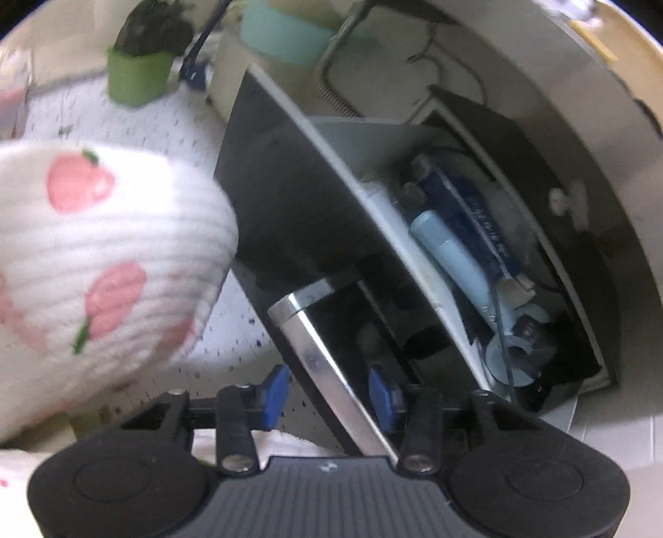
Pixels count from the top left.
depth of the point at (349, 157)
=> Estimated at 32 cm.
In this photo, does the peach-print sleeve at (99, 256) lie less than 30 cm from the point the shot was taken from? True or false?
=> True.
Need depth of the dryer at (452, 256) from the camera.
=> Approximately 35 cm.
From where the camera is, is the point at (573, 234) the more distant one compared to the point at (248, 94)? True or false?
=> True.
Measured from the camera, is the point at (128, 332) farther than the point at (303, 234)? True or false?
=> False.
